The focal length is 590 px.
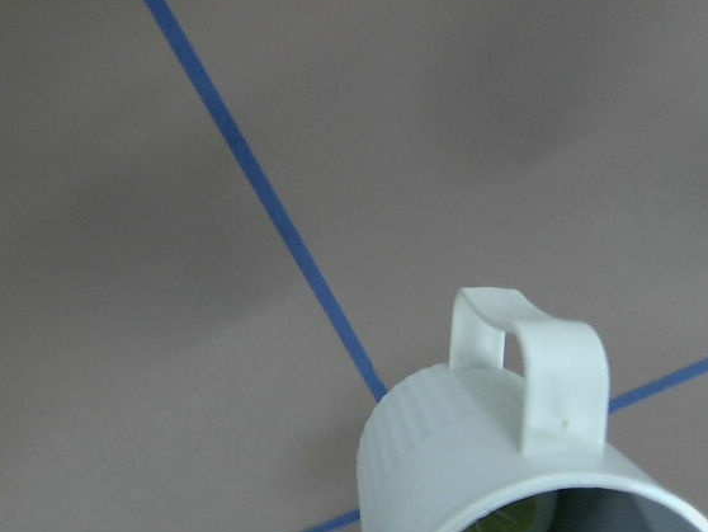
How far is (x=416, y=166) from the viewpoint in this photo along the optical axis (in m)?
0.336

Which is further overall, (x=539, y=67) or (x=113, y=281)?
(x=113, y=281)

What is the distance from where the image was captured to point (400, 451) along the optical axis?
0.560ft

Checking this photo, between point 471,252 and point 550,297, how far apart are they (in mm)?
58

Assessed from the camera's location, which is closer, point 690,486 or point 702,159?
point 702,159

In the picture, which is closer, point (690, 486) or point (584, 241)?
point (584, 241)

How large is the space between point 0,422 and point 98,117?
0.692 feet

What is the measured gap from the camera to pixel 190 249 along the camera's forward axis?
34.5cm

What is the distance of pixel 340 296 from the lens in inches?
14.11

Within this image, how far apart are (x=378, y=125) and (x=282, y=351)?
0.149 metres

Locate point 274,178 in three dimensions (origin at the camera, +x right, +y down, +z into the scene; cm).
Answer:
(-4.5, -5.0, 33.5)

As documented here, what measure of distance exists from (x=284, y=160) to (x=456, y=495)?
23.2 centimetres

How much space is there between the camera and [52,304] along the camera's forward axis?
0.352 m

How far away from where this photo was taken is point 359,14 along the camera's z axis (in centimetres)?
31.1

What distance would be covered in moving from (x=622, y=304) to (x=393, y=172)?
6.46 inches

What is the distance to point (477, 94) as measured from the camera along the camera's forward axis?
32.6 cm

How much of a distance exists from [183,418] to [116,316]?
80 millimetres

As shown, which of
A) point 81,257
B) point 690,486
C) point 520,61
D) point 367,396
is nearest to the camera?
point 520,61

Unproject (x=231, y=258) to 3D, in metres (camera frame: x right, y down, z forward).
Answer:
(-0.073, -0.005, 0.348)

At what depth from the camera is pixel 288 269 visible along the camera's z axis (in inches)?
13.84

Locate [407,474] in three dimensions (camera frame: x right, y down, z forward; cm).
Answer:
(1.4, 5.6, 15.9)

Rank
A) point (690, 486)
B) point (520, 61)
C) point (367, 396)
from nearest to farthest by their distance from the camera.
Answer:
point (520, 61), point (367, 396), point (690, 486)

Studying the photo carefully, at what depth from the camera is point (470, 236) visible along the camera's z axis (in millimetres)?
350
